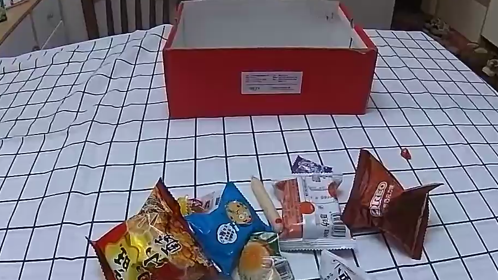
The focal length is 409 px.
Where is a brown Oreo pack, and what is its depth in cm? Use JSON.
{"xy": [388, 208], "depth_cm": 37.6}
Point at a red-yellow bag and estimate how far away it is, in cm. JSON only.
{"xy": [149, 251], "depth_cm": 30.4}
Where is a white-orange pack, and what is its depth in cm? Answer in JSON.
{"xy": [312, 213], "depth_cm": 38.8}
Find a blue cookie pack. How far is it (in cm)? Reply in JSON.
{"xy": [231, 230], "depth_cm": 35.5}
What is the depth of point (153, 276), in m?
0.31
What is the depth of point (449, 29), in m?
2.77
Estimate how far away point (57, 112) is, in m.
0.54
